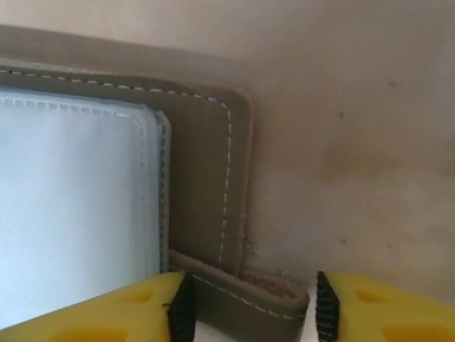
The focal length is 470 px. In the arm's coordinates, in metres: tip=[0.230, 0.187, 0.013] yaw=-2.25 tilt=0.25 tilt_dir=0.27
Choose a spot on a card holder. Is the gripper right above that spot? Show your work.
Card holder: at (193, 126)
Spot straight below the gripper: (256, 294)
Offset right in the image ≈ -0.013 m
Offset up in the image ≈ 0.034 m
Image right, in the arm's axes = (cos(yaw), sin(yaw)) = (cos(-2.25), sin(-2.25)) = (-0.628, -0.778)
Image up, in the arm's axes = (-sin(yaw), cos(yaw)) = (0.778, -0.628)
Move = offset right × image right + offset up × image up = -0.013 × (-0.628, -0.778) + 0.034 × (0.778, -0.628) = (0.035, -0.011) m
Target = tip + move = (0.230, 0.187) + (0.035, -0.011) = (0.265, 0.176) m
Distance to move = √(0.035² + (-0.011)²) = 0.037 m
Lined up (within 0.02 m)? 0.037 ≥ 0.02, so no
